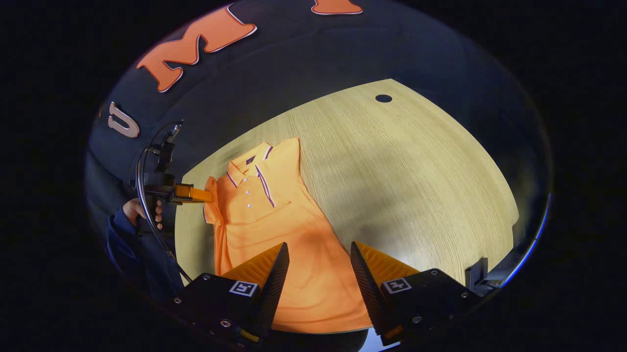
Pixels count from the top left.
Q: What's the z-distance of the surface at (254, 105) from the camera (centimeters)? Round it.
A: 46 cm
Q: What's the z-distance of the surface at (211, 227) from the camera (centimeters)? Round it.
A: 37 cm
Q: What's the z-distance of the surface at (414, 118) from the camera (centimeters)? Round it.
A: 32 cm
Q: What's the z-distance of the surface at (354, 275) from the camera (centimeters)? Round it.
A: 21 cm
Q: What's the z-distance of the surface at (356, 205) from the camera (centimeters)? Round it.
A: 28 cm
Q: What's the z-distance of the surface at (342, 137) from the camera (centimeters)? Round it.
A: 37 cm
